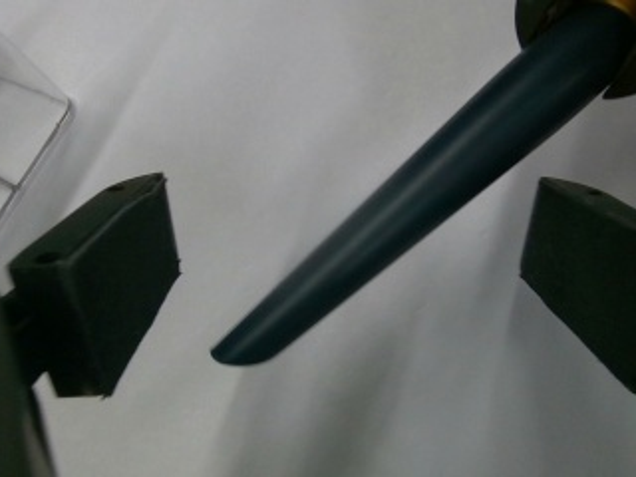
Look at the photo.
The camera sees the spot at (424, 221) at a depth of 7.8 centimetres.
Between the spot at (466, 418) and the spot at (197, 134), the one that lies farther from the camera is the spot at (197, 134).
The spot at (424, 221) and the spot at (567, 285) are 2.8 centimetres apart.
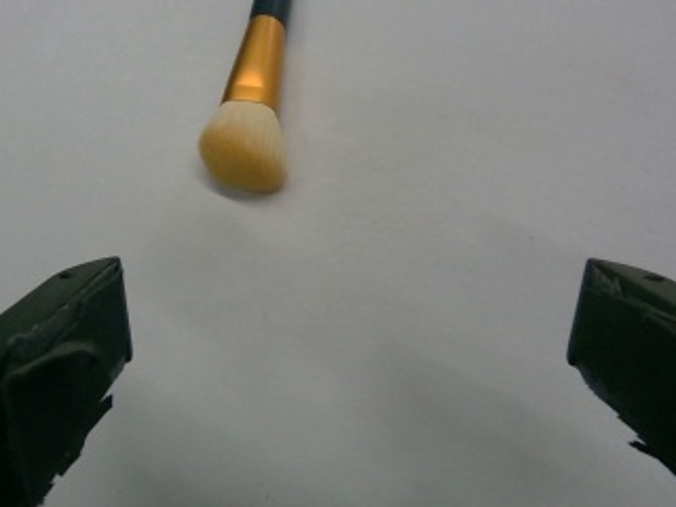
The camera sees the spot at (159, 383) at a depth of 14.9 centimetres.
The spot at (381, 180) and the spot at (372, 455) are 9.5 centimetres apart.
